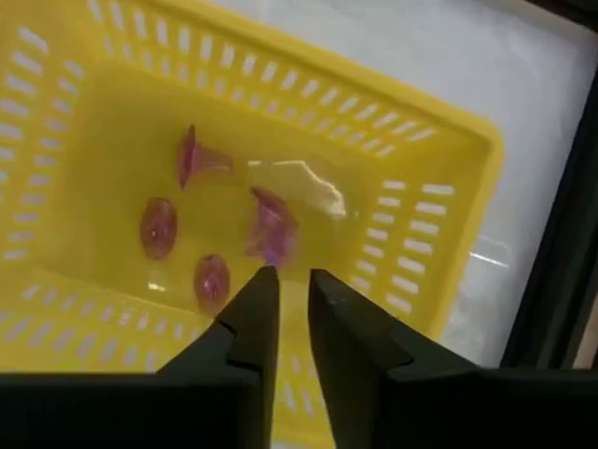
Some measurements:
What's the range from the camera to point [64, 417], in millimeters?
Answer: Approx. 33 mm.
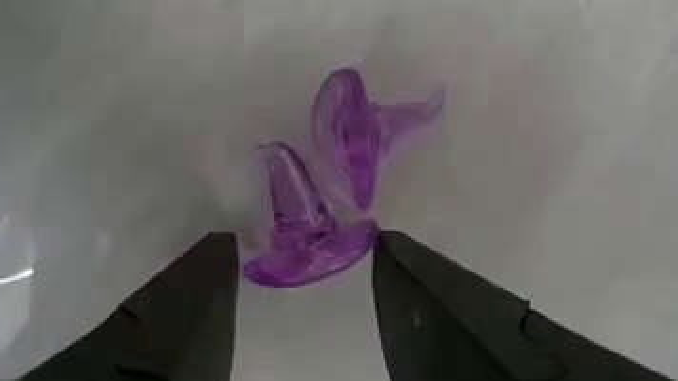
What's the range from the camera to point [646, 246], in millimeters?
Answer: Approx. 150 mm.
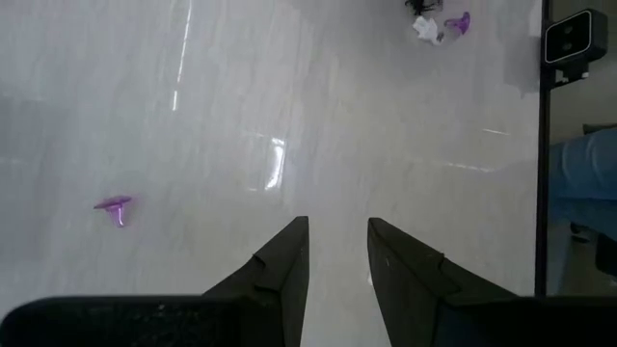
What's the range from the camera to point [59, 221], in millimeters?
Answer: Approx. 222 mm.
